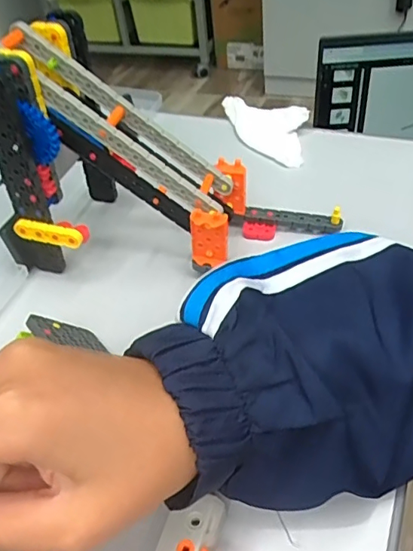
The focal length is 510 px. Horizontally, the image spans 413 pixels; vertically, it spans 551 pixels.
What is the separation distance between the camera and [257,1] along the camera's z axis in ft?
6.197

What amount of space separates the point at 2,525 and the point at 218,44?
7.361 ft

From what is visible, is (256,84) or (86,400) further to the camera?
(256,84)

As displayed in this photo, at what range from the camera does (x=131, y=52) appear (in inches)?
88.04

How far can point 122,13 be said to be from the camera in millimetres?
2130

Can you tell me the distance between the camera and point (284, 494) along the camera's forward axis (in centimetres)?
22.2

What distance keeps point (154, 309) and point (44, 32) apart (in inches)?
7.59

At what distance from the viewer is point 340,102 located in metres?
0.838

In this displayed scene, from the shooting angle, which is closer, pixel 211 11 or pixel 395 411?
pixel 395 411

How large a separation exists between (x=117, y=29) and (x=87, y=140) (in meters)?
2.067

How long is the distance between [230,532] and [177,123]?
42.7 cm

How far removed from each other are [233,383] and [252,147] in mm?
350

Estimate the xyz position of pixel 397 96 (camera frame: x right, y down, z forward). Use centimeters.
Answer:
(30.7, -28.5, 84.0)

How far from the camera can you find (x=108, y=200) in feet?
1.510

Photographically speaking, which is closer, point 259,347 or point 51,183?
point 259,347

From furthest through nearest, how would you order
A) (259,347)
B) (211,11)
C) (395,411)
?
(211,11) > (395,411) > (259,347)

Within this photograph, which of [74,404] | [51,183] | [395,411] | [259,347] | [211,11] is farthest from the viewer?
[211,11]

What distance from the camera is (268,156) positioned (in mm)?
488

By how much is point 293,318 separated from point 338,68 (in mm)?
696

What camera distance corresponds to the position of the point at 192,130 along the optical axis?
1.812 ft

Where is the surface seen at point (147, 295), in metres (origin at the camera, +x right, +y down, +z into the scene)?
(-0.043, 0.015, 0.371)

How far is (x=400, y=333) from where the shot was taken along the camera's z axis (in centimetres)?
22.9

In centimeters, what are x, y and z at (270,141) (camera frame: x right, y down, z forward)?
(6.1, -12.8, 50.3)
